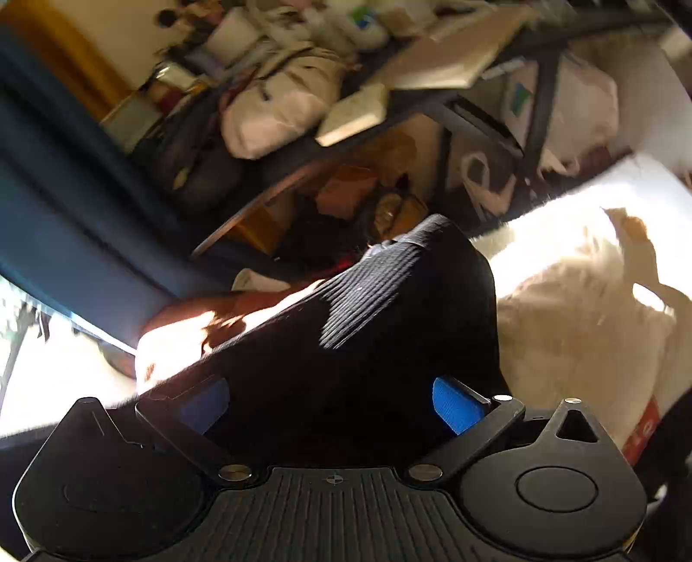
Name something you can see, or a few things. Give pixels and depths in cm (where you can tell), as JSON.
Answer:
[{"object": "dark ribbed garment", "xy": [381, 329]}, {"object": "bed", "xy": [562, 208], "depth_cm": 31.5}, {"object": "cream garment", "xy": [584, 311], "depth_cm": 25.1}]

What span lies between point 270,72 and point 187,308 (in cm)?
40.0

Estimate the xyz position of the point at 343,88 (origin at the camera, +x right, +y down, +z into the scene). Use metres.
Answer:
(0.021, -0.324, 0.418)

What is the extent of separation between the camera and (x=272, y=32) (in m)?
0.488

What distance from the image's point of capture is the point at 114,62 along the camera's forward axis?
0.468 metres

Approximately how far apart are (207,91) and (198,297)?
1.334 ft

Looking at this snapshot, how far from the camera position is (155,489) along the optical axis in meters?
0.046

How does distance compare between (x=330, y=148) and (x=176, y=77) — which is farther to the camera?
(x=176, y=77)

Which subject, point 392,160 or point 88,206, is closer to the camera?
point 88,206

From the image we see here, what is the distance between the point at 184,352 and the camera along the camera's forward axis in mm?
410

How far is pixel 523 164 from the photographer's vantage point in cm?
42.9

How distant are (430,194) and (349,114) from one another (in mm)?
598

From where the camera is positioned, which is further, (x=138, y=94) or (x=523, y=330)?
(x=138, y=94)

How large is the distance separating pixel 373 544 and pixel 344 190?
0.808 metres

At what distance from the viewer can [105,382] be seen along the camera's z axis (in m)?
1.556

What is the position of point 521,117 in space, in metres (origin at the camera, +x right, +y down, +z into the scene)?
(0.484, -0.460, 0.610)

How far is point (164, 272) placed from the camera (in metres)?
0.487

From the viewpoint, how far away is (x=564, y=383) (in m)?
0.238
